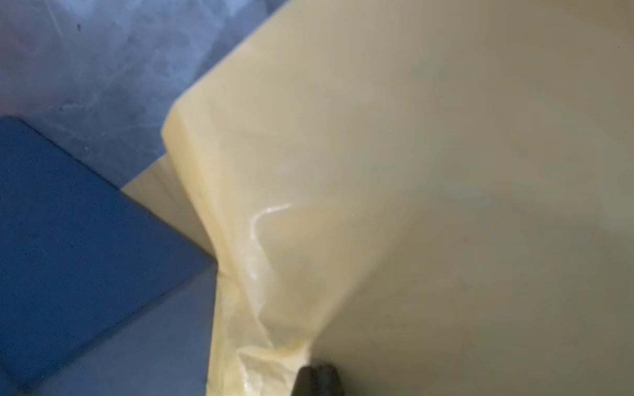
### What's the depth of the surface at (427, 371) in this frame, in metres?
~0.078 m

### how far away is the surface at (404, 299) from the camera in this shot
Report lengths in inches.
~3.0 in

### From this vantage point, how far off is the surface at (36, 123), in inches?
~5.7 in

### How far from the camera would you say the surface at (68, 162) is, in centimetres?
~13.3 cm

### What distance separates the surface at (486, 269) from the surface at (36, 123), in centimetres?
~17.1 cm

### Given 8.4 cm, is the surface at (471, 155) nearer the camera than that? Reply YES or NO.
YES

